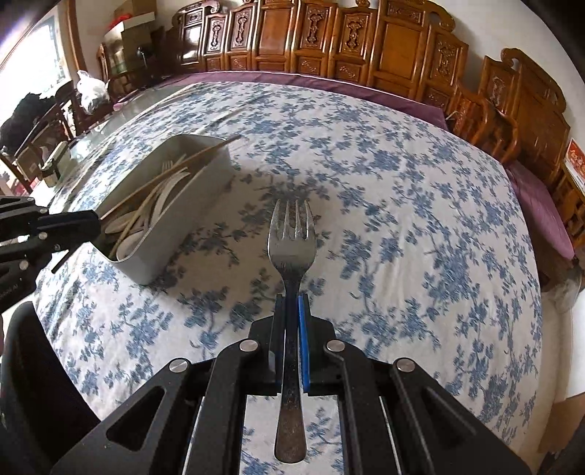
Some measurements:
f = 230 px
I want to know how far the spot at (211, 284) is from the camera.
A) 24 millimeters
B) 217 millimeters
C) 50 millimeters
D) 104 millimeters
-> B
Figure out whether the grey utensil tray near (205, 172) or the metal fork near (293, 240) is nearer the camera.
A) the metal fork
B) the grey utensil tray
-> A
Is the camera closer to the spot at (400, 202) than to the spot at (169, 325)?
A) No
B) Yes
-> A
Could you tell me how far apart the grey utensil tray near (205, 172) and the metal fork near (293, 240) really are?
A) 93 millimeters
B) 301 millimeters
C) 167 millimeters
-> C
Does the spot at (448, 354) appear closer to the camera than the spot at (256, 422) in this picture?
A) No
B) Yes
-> A
